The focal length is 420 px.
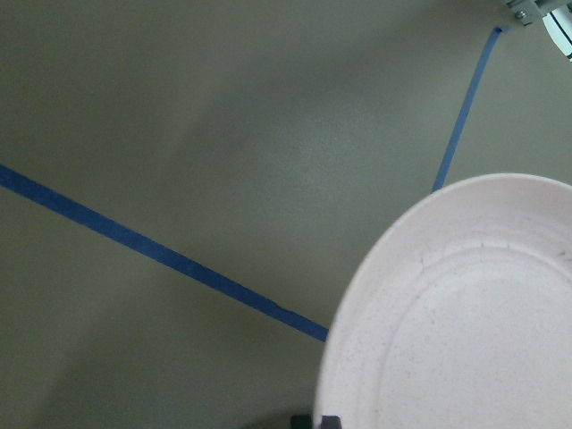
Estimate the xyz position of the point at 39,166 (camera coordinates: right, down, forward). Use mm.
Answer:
(-138, -28, 232)

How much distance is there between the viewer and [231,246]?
278 mm

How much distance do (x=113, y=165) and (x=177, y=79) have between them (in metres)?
0.070

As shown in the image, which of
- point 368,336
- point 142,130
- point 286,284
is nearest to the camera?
point 368,336

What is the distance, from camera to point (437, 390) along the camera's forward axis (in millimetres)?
193

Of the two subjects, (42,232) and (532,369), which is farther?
(42,232)

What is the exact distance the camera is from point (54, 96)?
0.775 feet

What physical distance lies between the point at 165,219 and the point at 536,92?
40.6 cm

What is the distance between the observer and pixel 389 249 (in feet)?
0.597

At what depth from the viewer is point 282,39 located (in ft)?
1.000

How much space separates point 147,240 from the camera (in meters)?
0.256

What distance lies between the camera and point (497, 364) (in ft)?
0.668

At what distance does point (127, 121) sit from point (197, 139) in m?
0.044

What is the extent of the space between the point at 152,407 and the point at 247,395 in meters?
0.060

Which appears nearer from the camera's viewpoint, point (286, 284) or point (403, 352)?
point (403, 352)

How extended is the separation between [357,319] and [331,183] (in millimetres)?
154

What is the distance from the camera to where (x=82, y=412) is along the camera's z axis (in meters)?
0.231

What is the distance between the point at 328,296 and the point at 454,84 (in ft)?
0.760

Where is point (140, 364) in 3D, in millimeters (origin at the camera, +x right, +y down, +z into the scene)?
(-86, 87, 246)

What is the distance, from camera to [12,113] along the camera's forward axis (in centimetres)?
22.7

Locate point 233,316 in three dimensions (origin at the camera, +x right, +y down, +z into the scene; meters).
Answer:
(-0.035, 0.066, 0.274)

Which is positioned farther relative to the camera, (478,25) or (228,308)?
(478,25)

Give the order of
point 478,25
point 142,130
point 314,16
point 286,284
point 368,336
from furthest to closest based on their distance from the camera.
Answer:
point 478,25 > point 314,16 > point 286,284 > point 142,130 > point 368,336
